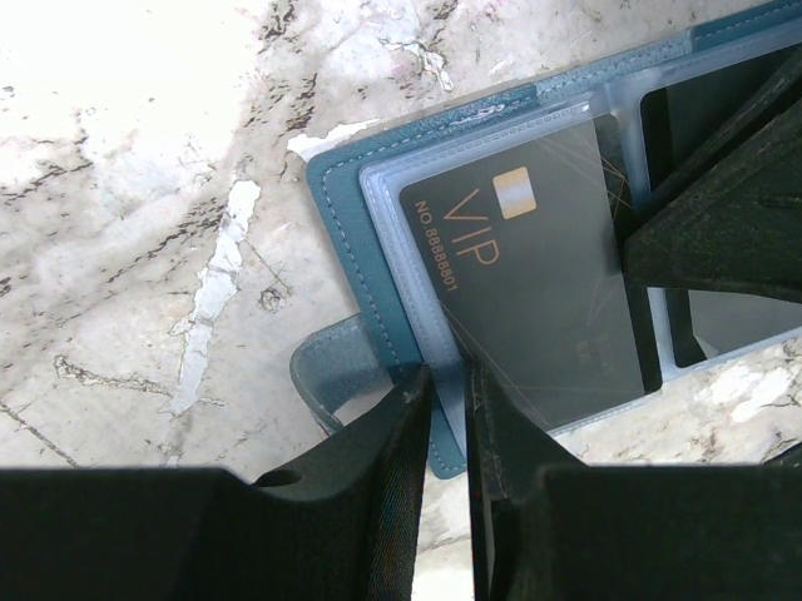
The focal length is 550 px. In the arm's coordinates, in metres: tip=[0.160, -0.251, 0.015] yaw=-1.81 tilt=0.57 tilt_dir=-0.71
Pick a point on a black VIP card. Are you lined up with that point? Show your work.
Black VIP card: at (515, 215)
Spot straight below the gripper: (448, 374)
Error right in the image ≈ 0.018 m
Error up in the image ≈ 0.043 m
Image right, in the arm's axes = (cos(yaw), sin(yaw)) = (cos(-1.81), sin(-1.81)) = (-0.237, -0.972)
Image up, in the arm's axes = (-sin(yaw), cos(yaw)) = (0.972, -0.237)
Move = error right * image right + error up * image up = 0.018 * (-0.237, -0.972) + 0.043 * (0.972, -0.237) = (0.038, -0.028) m
Goal = tip + move = (0.160, -0.251) + (0.038, -0.028) = (0.198, -0.279) m
Length of the move = sqrt(0.038^2 + (-0.028)^2) = 0.047 m
Lined up (within 0.02 m)? 0.047 >= 0.02, so no
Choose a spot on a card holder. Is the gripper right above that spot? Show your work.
Card holder: at (644, 90)
Spot straight below the gripper: (448, 374)
Error right in the image ≈ 0.051 m
Error up in the image ≈ 0.073 m
Image right, in the arm's axes = (cos(yaw), sin(yaw)) = (cos(-1.81), sin(-1.81)) = (-0.237, -0.972)
Image up, in the arm's axes = (-sin(yaw), cos(yaw)) = (0.972, -0.237)
Move = error right * image right + error up * image up = 0.051 * (-0.237, -0.972) + 0.073 * (0.972, -0.237) = (0.059, -0.067) m
Goal = tip + move = (0.160, -0.251) + (0.059, -0.067) = (0.219, -0.318) m
Length of the move = sqrt(0.059^2 + (-0.067)^2) = 0.089 m
Lined up (within 0.02 m)? 0.089 >= 0.02, so no
